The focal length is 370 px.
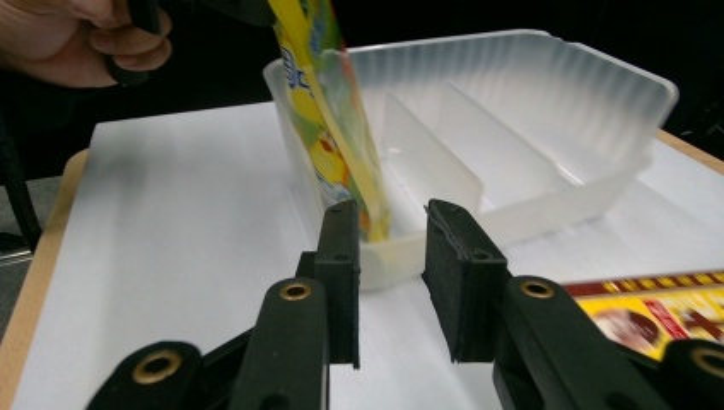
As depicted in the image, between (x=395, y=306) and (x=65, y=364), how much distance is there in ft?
0.56

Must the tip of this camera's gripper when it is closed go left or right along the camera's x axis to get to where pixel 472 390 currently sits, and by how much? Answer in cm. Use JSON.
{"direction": "right", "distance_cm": 4.5}

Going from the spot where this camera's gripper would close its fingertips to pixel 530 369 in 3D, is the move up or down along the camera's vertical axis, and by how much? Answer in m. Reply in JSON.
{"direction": "down", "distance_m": 0.020}

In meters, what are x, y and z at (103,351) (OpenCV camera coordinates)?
(-0.133, 0.076, 0.190)

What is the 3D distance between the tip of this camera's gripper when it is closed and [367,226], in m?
0.07

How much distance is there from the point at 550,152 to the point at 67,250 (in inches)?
14.72

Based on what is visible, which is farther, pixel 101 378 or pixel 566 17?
pixel 566 17

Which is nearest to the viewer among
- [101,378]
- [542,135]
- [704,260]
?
[101,378]

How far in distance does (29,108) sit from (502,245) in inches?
13.05

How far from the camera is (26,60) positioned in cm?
22.9

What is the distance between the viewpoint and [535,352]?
0.187ft

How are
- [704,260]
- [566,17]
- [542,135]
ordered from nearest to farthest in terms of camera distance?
[704,260]
[542,135]
[566,17]

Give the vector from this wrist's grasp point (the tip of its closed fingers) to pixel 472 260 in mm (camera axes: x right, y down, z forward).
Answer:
(13, 5, -39)

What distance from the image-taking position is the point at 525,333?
0.200 ft

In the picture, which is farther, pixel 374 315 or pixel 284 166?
pixel 284 166

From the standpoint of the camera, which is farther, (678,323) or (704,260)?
(704,260)

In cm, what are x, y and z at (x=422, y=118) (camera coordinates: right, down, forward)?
(5.2, -7.2, 31.3)

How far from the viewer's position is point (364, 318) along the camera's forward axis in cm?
20.7

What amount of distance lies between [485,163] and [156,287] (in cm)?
23.5

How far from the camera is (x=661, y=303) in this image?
0.19 m

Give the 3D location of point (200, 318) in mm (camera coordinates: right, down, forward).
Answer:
(-89, 63, 205)

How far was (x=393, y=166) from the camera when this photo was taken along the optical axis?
0.30m

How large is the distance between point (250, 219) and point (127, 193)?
104mm

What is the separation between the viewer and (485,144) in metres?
0.27

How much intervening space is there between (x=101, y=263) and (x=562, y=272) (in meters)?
0.29

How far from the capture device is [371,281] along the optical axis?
20.8cm

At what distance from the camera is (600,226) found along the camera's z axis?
26.5cm
